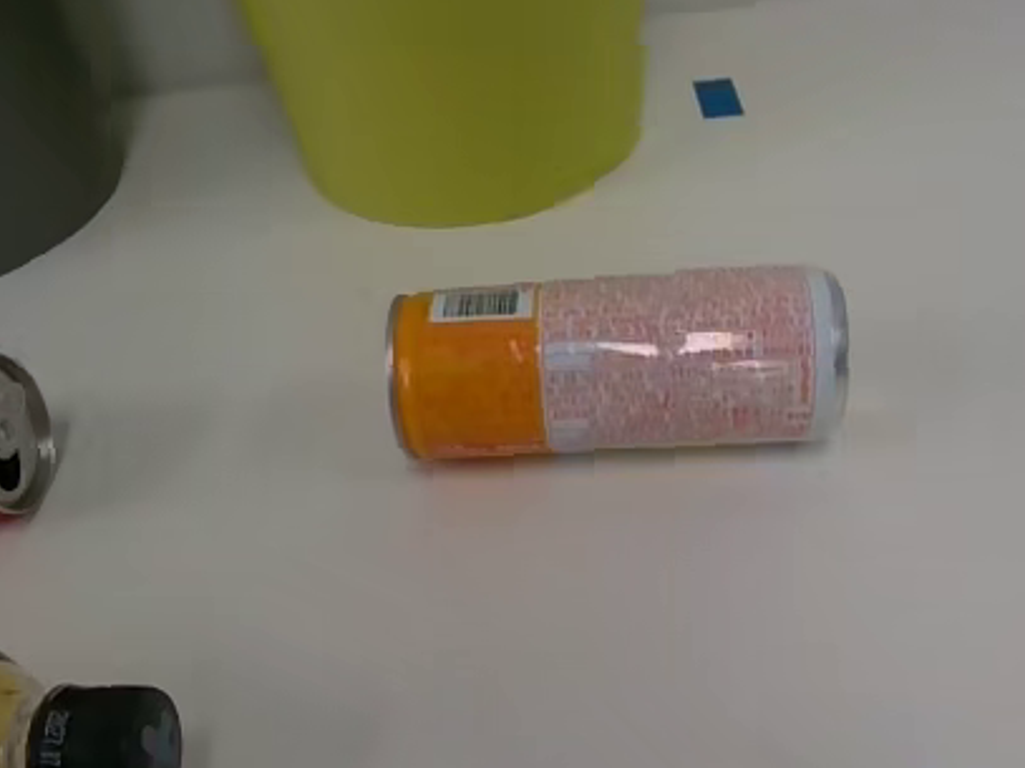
Q: For my lab report, what is the width of the slim pink-white speckled can (millimetres)? Digits only.
A: 52
Q: whats closer to the camera the slim pink-white speckled can or the gray bin
A: slim pink-white speckled can
